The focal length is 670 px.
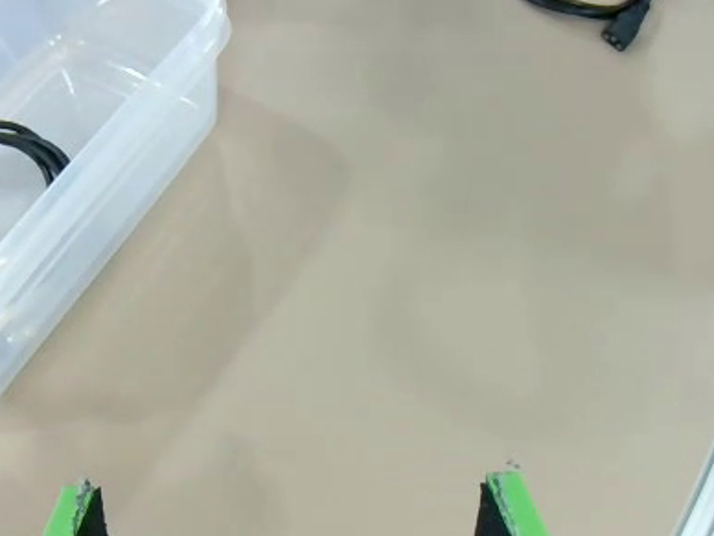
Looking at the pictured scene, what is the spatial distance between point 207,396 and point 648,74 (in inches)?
17.17

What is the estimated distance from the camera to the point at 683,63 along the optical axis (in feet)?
1.728

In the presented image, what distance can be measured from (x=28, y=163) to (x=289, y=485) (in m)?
0.295

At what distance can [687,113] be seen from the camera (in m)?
0.501

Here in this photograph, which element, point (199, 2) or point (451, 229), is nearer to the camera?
point (199, 2)

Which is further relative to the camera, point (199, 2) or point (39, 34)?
point (39, 34)

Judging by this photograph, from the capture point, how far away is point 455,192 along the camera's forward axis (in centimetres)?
44.9

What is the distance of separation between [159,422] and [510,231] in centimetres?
25.6

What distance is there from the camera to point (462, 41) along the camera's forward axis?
513 millimetres

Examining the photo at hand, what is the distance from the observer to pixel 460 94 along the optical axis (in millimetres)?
487

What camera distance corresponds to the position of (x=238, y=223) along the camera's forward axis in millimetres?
429

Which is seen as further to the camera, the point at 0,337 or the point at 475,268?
the point at 475,268

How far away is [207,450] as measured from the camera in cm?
36.5

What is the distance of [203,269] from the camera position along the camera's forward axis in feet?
1.356

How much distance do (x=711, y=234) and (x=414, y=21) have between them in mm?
284

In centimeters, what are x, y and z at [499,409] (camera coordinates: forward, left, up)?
(38.5, -8.6, -8.3)

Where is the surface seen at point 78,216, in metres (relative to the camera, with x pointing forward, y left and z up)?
(0.329, 0.145, 0.029)

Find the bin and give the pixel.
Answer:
[151, 153]
